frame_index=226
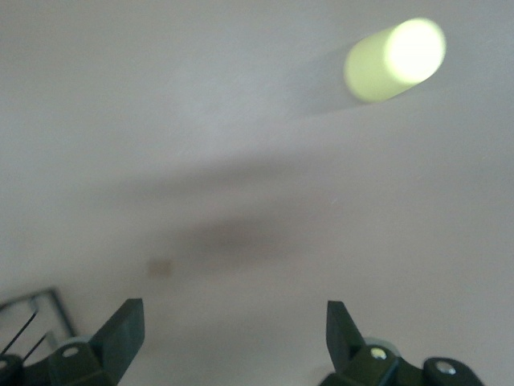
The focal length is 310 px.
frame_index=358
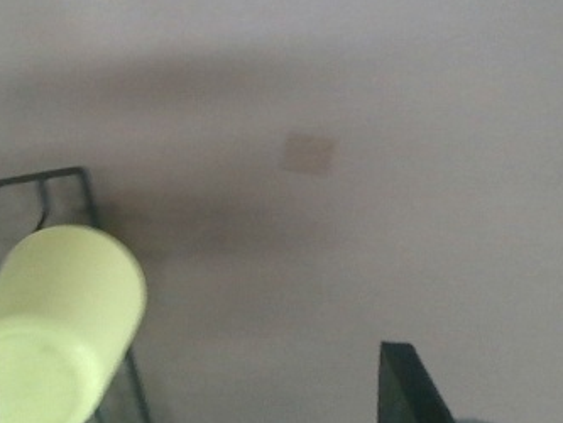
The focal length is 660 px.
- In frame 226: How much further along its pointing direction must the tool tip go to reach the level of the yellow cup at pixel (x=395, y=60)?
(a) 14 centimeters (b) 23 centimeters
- (a)
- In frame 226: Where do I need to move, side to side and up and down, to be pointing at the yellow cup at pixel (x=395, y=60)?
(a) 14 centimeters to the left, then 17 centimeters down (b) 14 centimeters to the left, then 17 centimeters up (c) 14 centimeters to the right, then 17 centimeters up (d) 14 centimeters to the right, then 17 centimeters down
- (c)
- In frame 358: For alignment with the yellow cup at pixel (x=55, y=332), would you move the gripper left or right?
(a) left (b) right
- (a)
